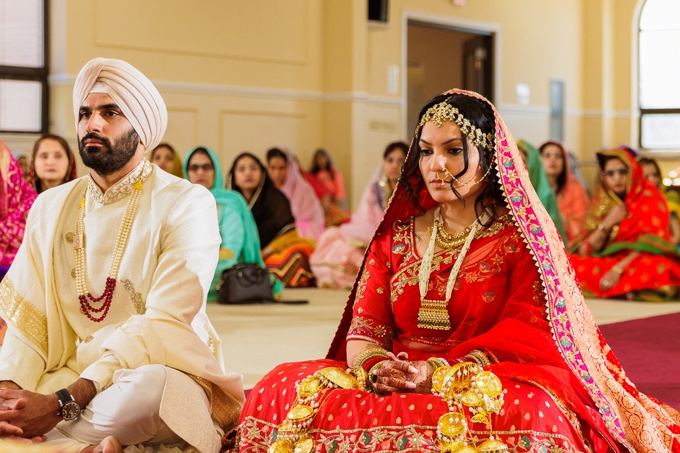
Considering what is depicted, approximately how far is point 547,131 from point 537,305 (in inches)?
519

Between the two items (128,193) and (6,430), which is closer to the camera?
(6,430)

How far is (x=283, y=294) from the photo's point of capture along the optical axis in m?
9.06

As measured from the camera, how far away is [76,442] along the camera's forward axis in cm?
348

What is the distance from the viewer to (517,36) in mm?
15535

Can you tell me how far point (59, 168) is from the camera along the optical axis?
6.58 metres

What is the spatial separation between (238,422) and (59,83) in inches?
271

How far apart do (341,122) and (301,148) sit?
17.4 inches

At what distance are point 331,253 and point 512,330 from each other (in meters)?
6.18

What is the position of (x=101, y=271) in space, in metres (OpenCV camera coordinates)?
(-0.57, 0.11, 3.55)

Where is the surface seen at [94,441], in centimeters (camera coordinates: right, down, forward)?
(-57, 50, 345)

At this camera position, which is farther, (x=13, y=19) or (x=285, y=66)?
(x=285, y=66)

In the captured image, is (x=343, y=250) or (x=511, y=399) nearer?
(x=511, y=399)

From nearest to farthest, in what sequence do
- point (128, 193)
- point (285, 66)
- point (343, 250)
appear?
1. point (128, 193)
2. point (343, 250)
3. point (285, 66)

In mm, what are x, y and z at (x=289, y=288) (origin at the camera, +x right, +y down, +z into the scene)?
(-324, 401, 9485)

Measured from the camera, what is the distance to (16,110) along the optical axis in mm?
10109

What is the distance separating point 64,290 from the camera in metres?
3.58

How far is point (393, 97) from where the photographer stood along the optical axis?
13263 millimetres

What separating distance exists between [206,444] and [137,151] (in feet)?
2.39

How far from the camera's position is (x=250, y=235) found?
8.52 meters

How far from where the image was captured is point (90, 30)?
10.4 metres

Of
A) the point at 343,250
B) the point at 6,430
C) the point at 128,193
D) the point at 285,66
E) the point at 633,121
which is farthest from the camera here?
the point at 633,121

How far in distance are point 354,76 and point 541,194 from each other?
4.35m
